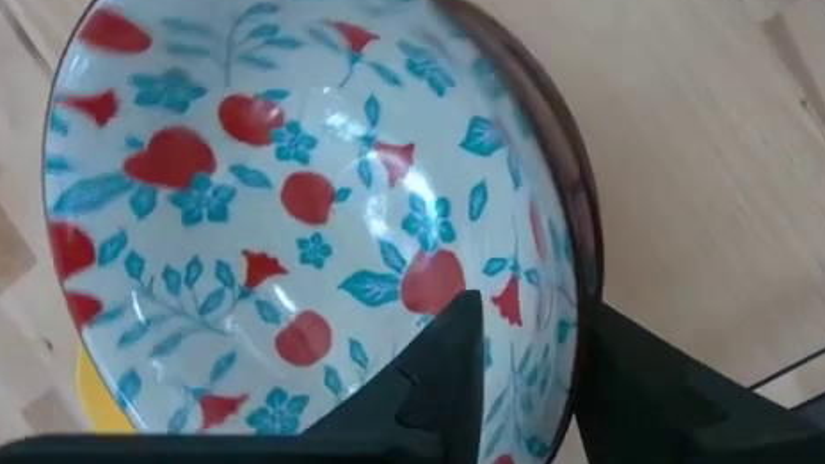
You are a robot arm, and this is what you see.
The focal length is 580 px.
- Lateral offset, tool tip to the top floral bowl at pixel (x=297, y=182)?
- Left 2.1 inches
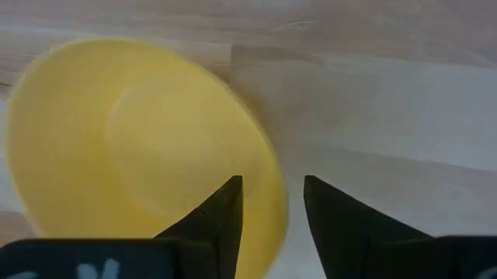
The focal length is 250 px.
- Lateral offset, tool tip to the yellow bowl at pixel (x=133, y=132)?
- Left 2.9 inches
